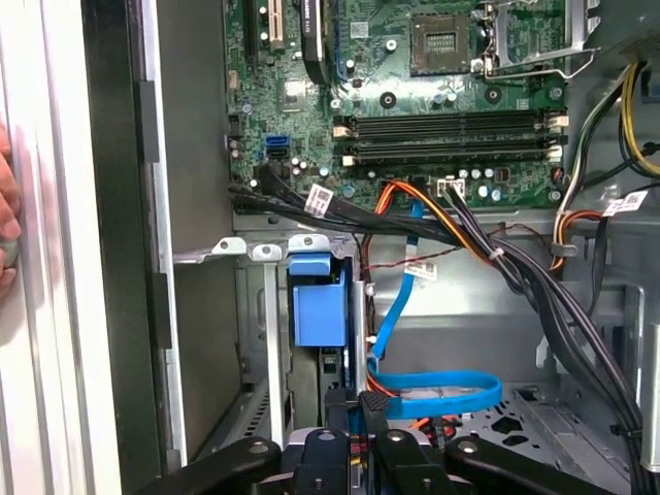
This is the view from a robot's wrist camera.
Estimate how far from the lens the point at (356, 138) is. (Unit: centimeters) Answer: 29.9
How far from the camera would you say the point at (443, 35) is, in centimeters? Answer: 29.2
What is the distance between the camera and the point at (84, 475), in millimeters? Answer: 370
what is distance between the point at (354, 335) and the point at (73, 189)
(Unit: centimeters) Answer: 29.5
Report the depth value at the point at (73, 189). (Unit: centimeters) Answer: 34.7
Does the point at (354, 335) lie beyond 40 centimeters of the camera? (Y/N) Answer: N
